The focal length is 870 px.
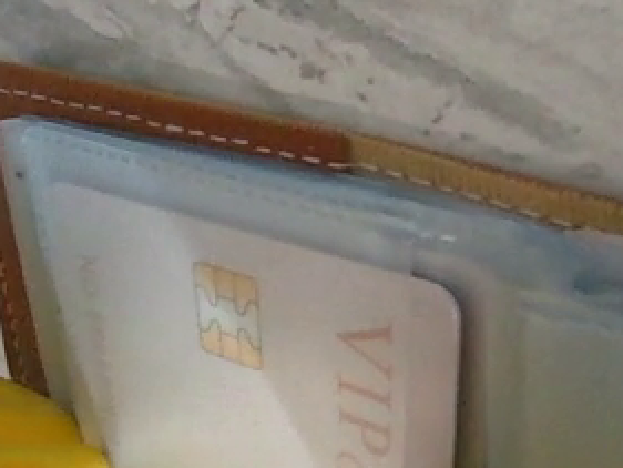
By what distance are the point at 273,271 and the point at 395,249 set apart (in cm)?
1.5

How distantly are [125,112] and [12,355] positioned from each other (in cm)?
4.9

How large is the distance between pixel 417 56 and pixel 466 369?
0.096 ft

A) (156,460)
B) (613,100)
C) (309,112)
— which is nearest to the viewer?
(613,100)

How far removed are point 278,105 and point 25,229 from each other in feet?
0.13

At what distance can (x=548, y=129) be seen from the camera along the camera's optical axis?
0.242 feet

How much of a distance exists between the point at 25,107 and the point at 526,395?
7.3 cm

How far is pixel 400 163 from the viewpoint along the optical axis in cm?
8.4

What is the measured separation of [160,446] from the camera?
11.0cm

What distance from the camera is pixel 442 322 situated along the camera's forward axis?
78mm

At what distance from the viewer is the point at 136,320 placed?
105 millimetres

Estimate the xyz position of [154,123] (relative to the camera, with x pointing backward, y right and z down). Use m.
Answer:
(-0.102, -0.017, -0.012)

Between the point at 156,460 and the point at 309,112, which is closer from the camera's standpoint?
the point at 309,112

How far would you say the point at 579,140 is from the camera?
0.07m

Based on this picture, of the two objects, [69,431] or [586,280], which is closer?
[586,280]

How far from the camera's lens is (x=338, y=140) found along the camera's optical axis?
0.09 meters

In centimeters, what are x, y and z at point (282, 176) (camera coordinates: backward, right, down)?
(-8.8, -0.3, -0.6)

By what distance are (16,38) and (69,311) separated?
3.6 centimetres

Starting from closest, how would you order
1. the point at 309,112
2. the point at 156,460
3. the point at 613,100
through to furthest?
the point at 613,100 < the point at 309,112 < the point at 156,460

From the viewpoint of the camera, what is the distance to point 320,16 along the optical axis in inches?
3.36

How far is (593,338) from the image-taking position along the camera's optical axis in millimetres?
71

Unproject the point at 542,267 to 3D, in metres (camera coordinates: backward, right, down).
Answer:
(-0.074, 0.020, 0.003)

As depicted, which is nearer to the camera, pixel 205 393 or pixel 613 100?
pixel 613 100
